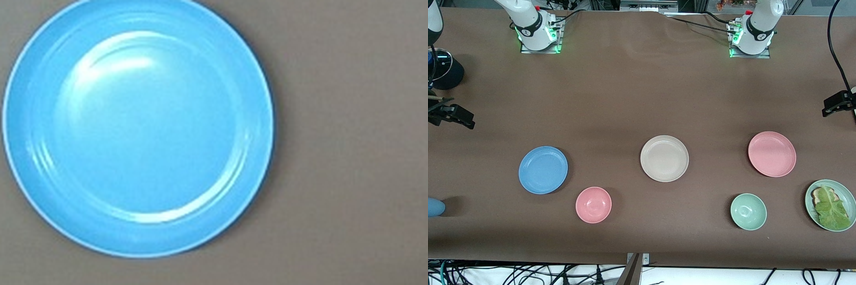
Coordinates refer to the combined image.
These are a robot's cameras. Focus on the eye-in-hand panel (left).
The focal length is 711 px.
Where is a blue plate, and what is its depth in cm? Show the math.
Position in the image: (140, 123)
Endpoints: (2, 123), (275, 123)
Apparent size = 275 - 2 = 273 px
True size ≈ 20.3 cm
Distance from the camera = focal length · true size / apparent size = 711 · 20.3 / 273 = 52.9 cm
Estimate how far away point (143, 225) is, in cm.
54.5
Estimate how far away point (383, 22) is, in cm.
54.0
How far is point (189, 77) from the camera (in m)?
0.54
